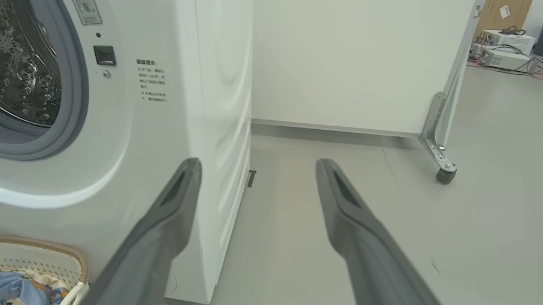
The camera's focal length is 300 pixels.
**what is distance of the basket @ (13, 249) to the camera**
44.3cm

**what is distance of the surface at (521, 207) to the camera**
83.4cm

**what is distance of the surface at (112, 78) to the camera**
30.7cm

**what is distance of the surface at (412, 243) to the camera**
69.7cm

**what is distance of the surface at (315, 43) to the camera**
90.5cm

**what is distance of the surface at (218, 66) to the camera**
40.3cm

